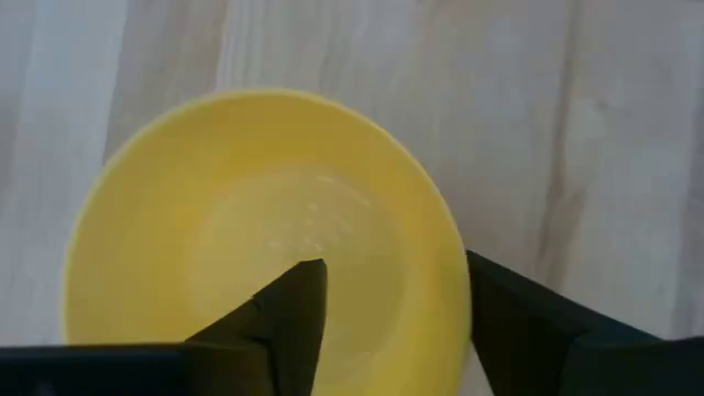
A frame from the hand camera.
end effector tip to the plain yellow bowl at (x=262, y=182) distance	5.4 centimeters.
